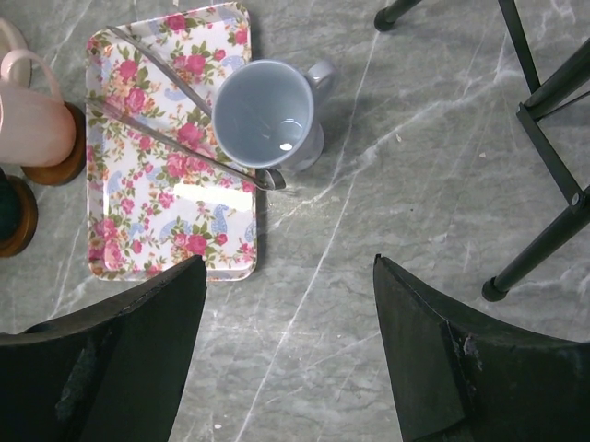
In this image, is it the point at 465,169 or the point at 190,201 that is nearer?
the point at 465,169

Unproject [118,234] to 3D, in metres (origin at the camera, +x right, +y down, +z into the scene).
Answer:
(-0.217, 0.018, 0.428)

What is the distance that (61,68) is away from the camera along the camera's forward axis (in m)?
0.462

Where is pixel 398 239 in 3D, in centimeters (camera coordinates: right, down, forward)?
(9.3, 2.0, 34.7)

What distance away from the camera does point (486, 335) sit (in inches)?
2.73

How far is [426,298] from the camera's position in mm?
96

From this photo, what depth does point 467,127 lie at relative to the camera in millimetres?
333

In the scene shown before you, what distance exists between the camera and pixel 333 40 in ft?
1.209

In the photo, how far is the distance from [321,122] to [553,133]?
21.0 centimetres

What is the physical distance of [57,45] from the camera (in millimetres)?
464

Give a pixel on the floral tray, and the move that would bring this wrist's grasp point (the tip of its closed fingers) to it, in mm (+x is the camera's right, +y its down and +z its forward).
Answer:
[138,184], offset (-185, -59, 272)

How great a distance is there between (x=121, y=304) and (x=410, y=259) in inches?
11.51

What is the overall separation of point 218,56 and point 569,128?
1.154 ft

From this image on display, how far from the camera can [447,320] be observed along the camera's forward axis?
0.265 feet

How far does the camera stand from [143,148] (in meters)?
0.421

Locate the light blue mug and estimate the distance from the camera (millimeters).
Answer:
[263, 115], 319 millimeters

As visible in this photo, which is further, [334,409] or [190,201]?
[190,201]

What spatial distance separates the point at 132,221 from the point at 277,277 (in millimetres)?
189

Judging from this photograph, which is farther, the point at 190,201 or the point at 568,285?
the point at 190,201
